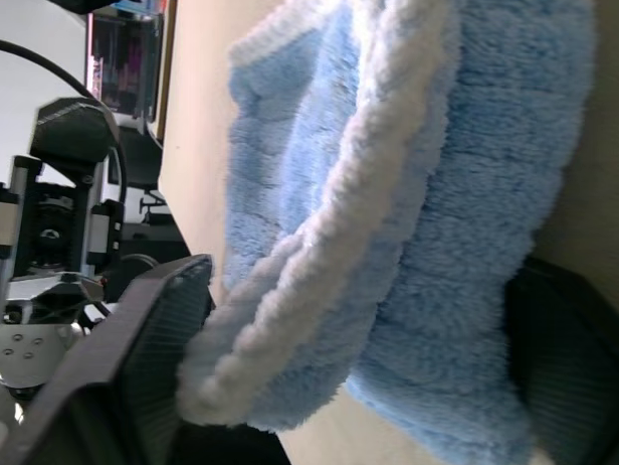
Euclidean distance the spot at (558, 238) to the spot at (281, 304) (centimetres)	5.9
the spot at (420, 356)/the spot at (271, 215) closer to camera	spot at (420, 356)
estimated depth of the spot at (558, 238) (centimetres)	8.0
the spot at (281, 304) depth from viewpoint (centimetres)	6.3
